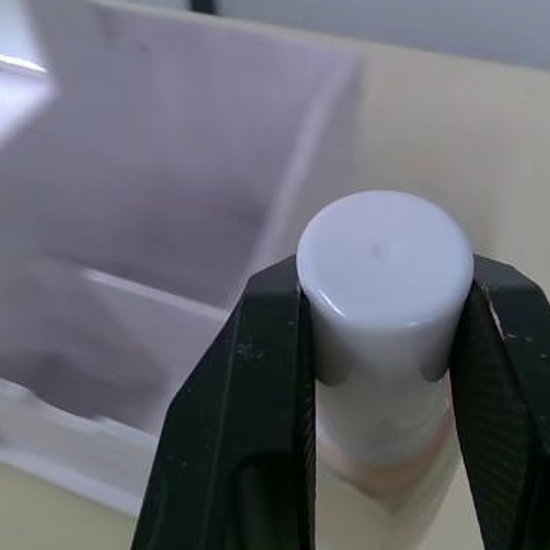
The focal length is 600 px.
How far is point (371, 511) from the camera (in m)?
0.10
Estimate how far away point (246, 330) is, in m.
0.07
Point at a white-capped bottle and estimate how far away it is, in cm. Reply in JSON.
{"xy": [385, 263], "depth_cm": 8.3}
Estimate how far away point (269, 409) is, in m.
0.06
